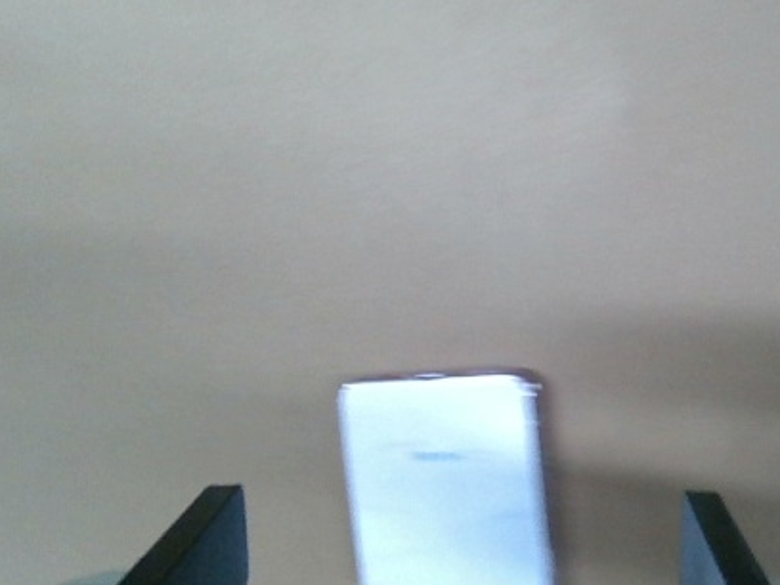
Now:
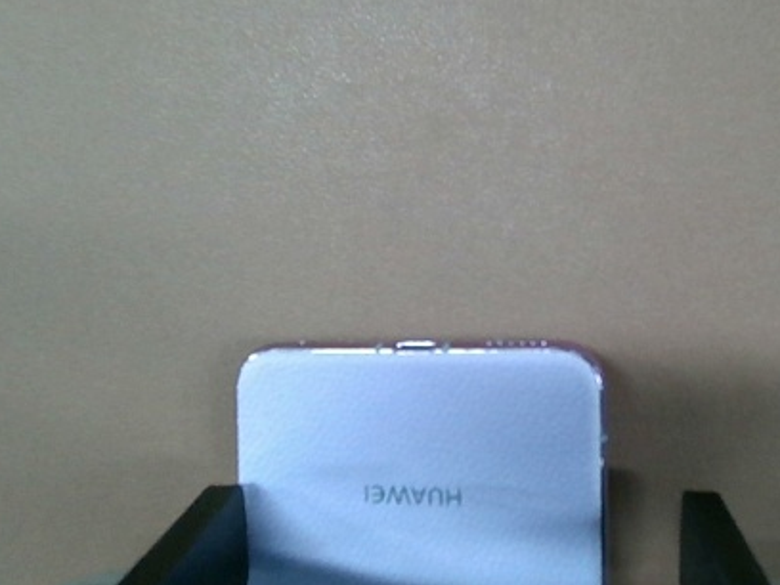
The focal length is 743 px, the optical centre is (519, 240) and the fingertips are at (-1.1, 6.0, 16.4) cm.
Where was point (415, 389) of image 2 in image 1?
[429, 400]
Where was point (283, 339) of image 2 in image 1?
[359, 372]
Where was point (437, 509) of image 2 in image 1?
[449, 464]
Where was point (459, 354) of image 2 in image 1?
[450, 381]
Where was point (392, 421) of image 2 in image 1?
[423, 421]
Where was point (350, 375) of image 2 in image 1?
[401, 397]
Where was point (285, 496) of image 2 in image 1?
[369, 459]
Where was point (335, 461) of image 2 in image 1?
[394, 439]
